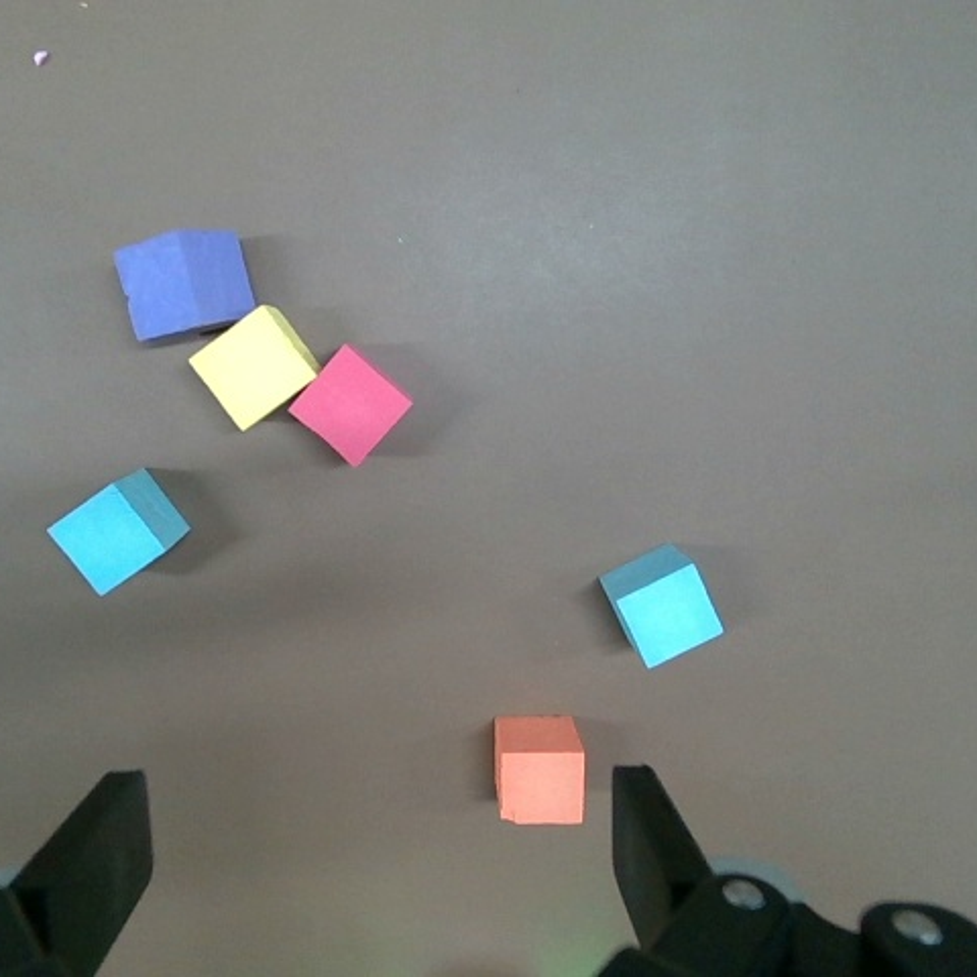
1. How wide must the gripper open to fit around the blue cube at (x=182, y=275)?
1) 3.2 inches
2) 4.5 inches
1
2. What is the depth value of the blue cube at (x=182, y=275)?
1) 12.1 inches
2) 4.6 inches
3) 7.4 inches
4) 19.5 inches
4
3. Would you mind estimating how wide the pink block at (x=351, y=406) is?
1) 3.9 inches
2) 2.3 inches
2
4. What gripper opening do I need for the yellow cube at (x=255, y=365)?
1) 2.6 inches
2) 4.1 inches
1
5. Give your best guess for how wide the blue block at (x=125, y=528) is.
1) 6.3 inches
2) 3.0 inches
2
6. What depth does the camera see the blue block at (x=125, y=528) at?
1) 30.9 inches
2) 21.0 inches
2
